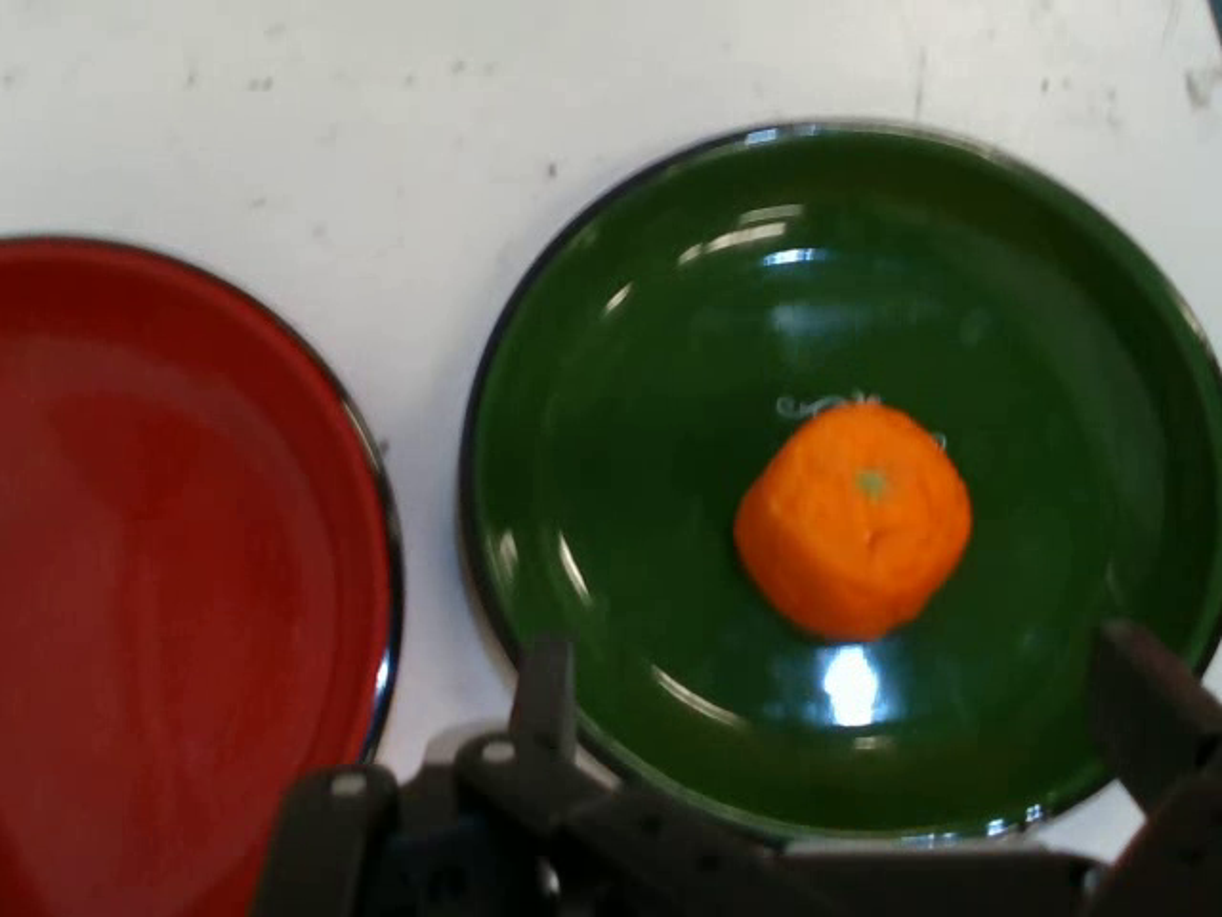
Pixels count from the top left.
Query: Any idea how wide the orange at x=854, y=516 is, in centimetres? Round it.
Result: 6 centimetres
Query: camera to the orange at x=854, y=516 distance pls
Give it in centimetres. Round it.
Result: 31 centimetres
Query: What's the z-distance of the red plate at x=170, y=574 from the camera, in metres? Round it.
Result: 0.36 metres
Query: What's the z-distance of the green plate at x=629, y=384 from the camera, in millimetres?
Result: 376 millimetres
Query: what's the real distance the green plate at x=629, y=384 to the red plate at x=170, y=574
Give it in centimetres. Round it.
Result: 16 centimetres
